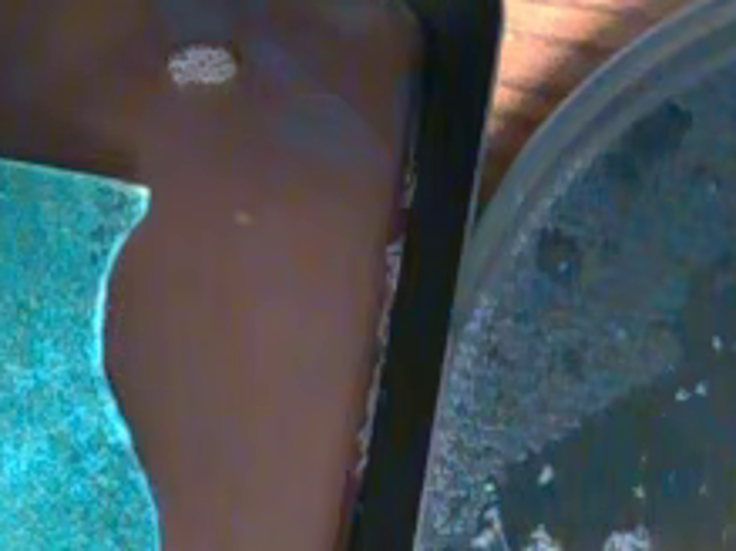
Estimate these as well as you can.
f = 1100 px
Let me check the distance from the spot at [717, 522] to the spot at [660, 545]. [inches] 0.7 inches
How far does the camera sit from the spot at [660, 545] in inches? 12.1 inches
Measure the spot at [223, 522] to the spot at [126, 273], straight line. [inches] 2.6 inches
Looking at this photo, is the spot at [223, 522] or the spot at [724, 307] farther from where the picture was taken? The spot at [724, 307]
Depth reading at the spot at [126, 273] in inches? 10.6 inches
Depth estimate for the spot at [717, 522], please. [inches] 12.4 inches
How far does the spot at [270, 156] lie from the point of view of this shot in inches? 11.3 inches
